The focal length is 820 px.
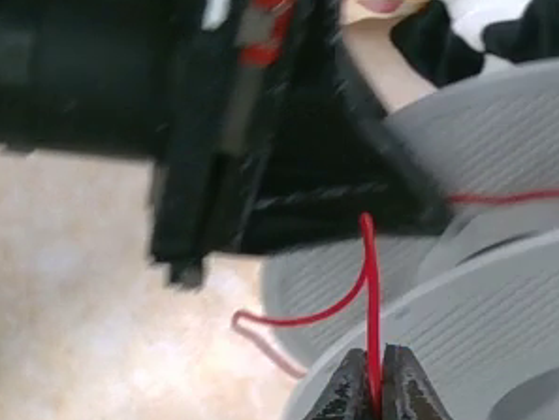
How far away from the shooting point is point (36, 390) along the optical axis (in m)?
0.575

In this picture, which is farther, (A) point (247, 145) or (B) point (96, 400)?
(B) point (96, 400)

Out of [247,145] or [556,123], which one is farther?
[556,123]

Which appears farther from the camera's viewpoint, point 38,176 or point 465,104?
point 38,176

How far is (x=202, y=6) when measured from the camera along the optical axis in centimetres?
18.3

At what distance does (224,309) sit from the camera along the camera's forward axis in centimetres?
54.8

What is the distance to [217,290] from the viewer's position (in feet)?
1.820

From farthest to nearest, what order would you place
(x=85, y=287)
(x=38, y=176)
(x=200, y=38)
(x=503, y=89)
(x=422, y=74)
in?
1. (x=38, y=176)
2. (x=85, y=287)
3. (x=422, y=74)
4. (x=503, y=89)
5. (x=200, y=38)

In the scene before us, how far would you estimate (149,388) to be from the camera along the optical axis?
0.547 m

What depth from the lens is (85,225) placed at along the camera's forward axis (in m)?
0.608

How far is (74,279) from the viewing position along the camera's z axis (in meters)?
0.595

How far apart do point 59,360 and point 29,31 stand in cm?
41.6

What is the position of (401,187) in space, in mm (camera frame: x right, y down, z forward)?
(39, -7, 252)

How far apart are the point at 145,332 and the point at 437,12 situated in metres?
0.291

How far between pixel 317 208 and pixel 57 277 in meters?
0.390

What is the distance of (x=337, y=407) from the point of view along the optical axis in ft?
0.355

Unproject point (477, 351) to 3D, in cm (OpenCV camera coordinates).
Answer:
(5.5, 3.9, 22.1)

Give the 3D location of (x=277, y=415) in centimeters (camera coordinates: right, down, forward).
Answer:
(0.0, 12.8, 51.0)

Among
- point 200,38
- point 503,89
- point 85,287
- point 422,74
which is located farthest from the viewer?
point 85,287

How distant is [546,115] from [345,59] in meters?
0.080

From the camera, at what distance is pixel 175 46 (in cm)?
20.5

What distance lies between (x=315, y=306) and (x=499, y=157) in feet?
0.276

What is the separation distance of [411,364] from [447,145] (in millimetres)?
141
